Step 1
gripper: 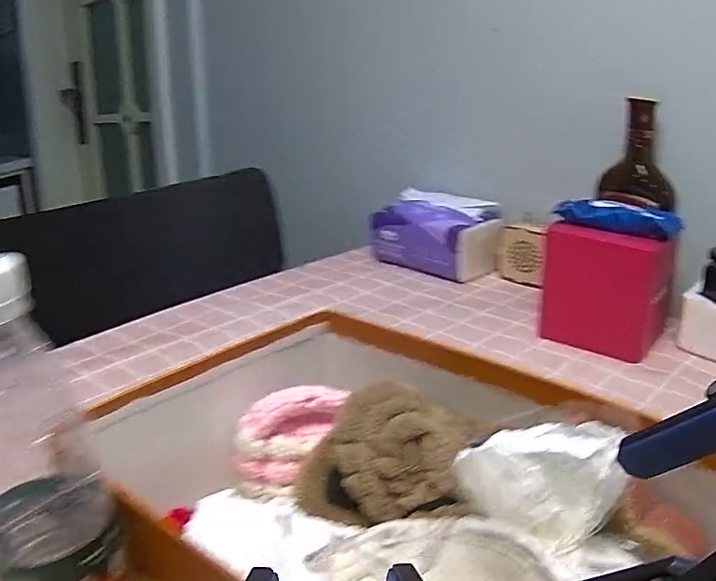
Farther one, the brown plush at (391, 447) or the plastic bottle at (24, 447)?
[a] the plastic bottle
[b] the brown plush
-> b
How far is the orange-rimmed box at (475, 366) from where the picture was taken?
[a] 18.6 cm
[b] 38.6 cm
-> b
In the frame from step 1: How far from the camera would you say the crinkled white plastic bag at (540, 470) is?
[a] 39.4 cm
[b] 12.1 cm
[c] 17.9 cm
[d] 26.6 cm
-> d
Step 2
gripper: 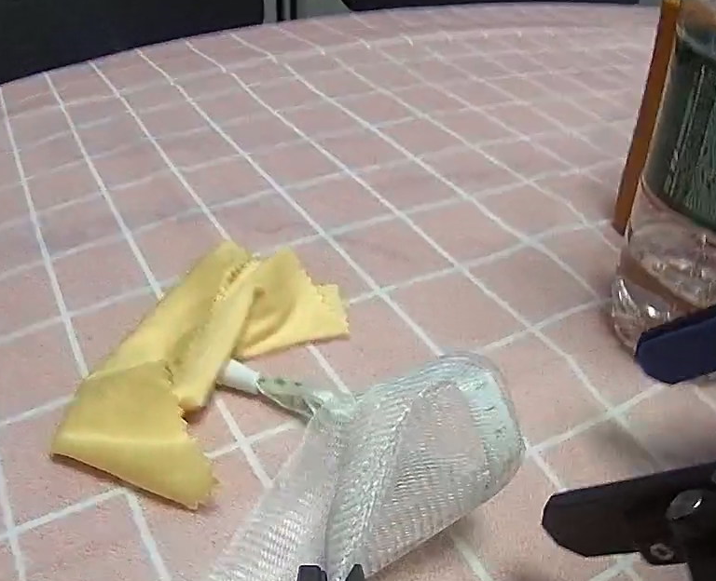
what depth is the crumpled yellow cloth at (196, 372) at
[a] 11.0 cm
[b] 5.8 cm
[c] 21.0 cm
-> c
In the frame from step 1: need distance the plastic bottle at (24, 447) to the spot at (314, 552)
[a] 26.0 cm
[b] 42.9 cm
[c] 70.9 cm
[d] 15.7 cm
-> d
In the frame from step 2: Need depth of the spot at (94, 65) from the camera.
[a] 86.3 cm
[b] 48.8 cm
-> b
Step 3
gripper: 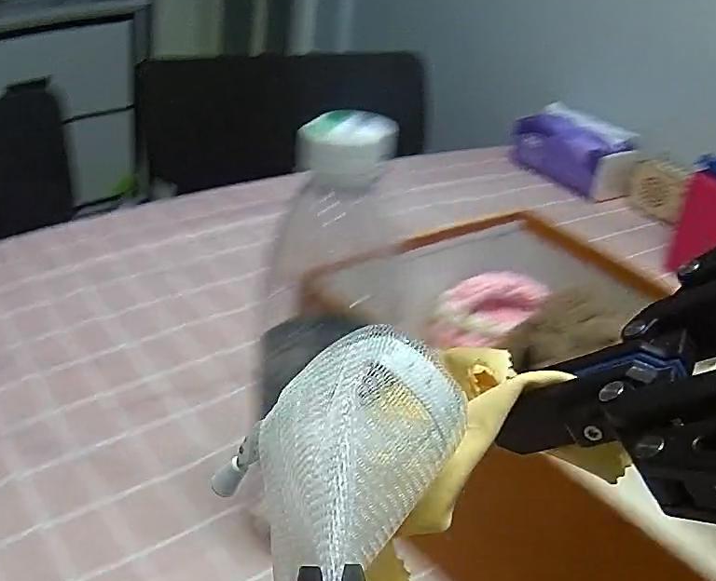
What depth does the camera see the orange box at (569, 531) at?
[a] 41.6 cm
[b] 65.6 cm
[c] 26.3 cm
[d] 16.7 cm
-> c
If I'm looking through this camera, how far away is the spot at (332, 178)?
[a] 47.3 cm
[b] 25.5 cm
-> b
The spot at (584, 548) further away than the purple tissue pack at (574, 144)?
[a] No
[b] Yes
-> a
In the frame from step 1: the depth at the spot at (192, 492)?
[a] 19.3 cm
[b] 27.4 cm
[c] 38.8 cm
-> c
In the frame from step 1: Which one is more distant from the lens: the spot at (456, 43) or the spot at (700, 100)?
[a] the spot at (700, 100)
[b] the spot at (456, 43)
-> b
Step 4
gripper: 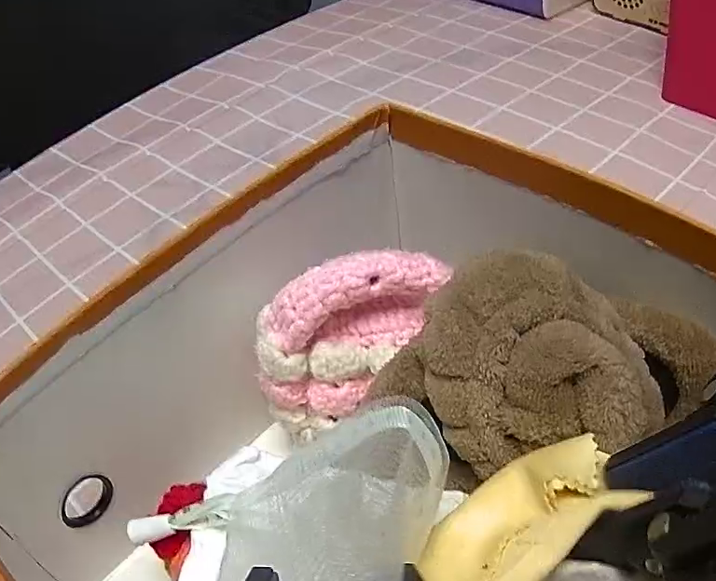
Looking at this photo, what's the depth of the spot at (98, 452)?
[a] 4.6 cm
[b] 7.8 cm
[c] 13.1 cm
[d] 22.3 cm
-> d
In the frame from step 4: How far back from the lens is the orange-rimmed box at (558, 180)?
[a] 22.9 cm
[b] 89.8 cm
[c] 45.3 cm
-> a
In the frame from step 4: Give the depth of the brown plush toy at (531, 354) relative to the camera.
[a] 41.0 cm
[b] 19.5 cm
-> b
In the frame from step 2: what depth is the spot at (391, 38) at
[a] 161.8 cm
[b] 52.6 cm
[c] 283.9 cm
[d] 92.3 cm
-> b
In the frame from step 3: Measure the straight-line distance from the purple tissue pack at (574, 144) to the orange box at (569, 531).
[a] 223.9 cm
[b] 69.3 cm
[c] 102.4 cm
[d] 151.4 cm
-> b
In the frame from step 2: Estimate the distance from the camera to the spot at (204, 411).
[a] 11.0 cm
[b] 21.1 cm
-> b
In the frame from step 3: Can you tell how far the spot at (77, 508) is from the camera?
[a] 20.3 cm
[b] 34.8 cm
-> b
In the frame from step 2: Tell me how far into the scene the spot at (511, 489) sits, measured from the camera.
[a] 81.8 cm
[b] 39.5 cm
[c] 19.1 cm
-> c
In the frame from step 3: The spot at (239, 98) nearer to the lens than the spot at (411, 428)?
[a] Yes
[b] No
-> b
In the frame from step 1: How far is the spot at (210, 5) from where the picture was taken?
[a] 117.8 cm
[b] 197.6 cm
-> a
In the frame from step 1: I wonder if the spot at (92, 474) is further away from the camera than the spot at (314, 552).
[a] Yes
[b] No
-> b
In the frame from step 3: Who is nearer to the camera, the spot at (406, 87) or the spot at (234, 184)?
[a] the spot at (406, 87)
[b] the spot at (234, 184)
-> b
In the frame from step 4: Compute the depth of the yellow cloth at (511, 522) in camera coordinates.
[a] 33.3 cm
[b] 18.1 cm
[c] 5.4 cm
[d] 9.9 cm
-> b
